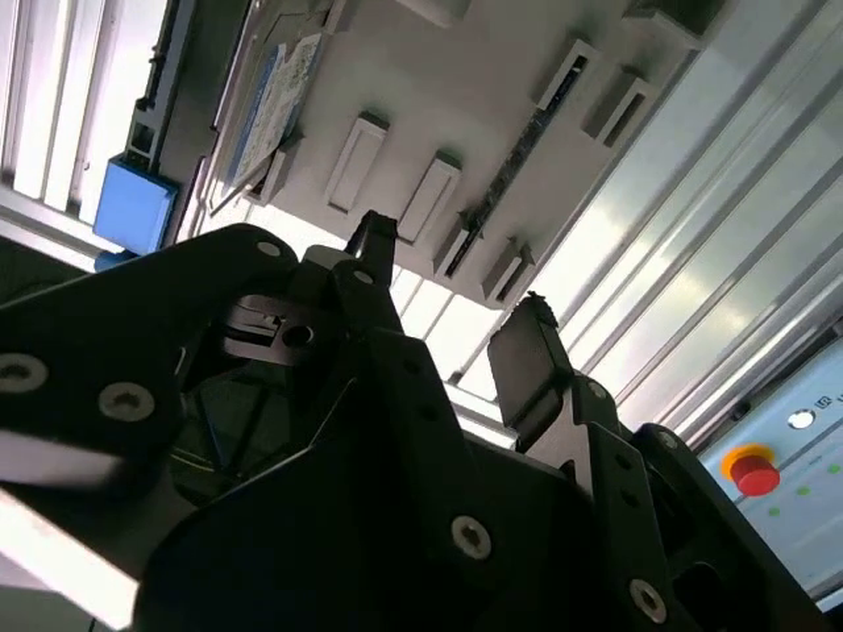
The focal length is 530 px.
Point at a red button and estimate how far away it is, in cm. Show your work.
Position in the image: (756, 477)
Endpoints: (739, 490), (768, 461)
Size in pixels = sqrt((768 - 739)^2 + (490 - 461)^2) = 41 px
Real size: about 2.9 cm
Distance from the camera = focal length * real size / size in pixels = 530 * 2.9 / 41 = 37.5 cm
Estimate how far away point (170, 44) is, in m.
0.140
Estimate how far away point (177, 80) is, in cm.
14.4
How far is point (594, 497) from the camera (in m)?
0.083
